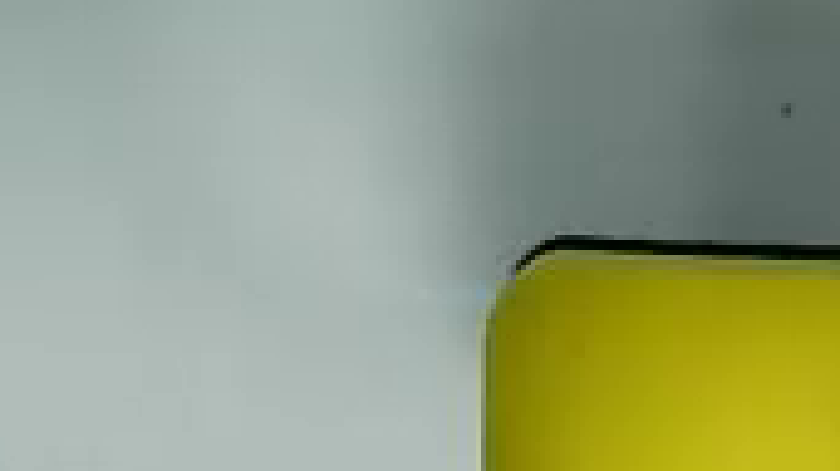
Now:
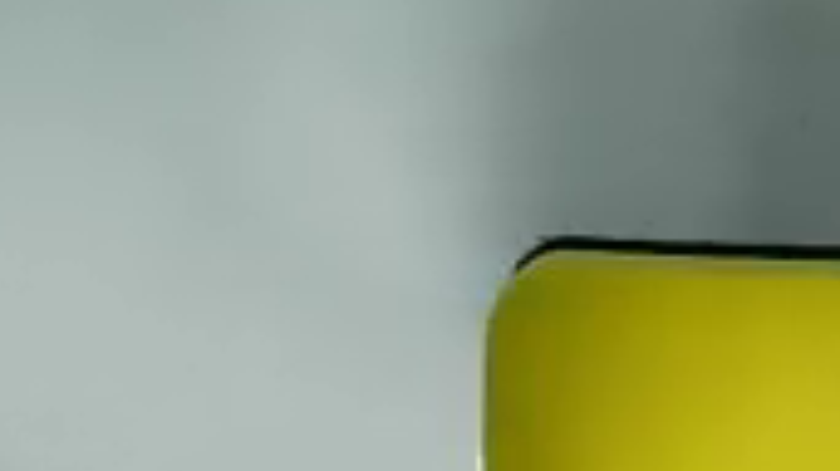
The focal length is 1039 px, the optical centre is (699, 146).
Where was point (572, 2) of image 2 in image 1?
out of view
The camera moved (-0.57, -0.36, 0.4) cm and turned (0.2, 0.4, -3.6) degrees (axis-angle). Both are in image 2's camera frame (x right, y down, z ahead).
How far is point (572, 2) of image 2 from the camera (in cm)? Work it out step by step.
Same point in image 1: out of view, so can't triangulate
Estimated depth: about 16.6 cm
